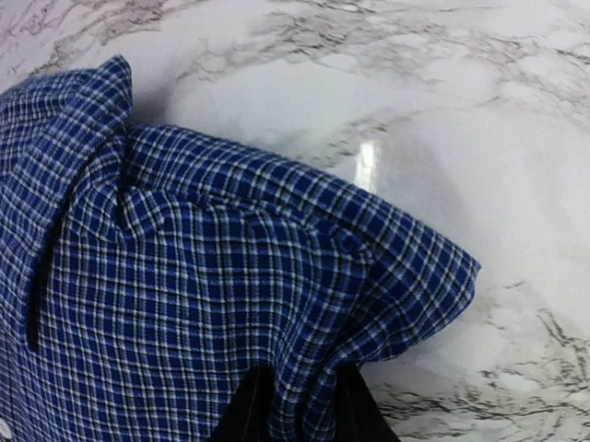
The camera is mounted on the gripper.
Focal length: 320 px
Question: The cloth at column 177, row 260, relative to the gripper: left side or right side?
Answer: In this image, the cloth at column 177, row 260 sits on the gripper's left.

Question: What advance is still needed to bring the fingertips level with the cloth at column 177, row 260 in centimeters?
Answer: Depth-wise, along the approach, the cloth at column 177, row 260 lies in front of the fingers by 3.0 cm.

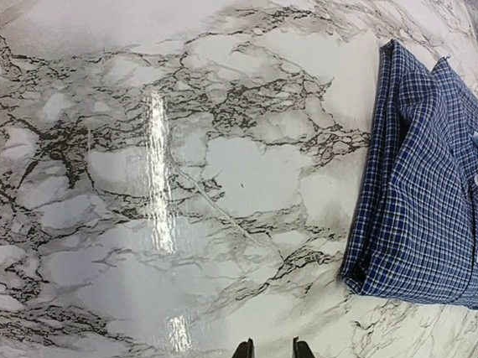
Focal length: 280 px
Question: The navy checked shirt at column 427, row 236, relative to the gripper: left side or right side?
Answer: In this image, the navy checked shirt at column 427, row 236 sits on the gripper's right.

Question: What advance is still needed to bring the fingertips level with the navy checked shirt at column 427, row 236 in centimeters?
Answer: Depth-wise, along the approach, the navy checked shirt at column 427, row 236 lies in front of the fingers by 9.4 cm.

